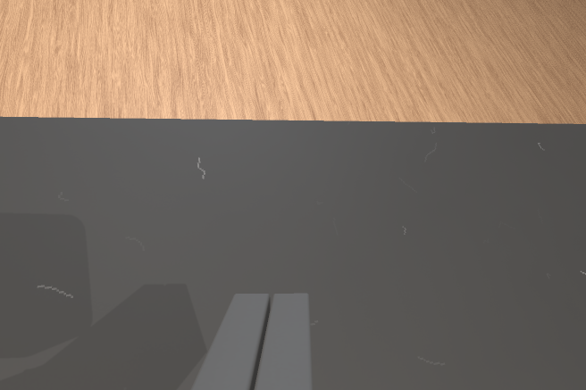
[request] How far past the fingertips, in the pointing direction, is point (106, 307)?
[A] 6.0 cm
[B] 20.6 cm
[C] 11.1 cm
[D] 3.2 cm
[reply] A
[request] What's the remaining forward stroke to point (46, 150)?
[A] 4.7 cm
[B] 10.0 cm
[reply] B
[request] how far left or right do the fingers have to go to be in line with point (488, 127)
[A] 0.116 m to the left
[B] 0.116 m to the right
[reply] B
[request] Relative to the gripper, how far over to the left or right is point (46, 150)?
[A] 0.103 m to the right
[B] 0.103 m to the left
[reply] B
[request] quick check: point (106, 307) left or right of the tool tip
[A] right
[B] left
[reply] B
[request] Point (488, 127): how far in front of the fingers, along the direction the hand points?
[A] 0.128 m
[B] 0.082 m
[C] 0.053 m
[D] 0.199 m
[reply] D
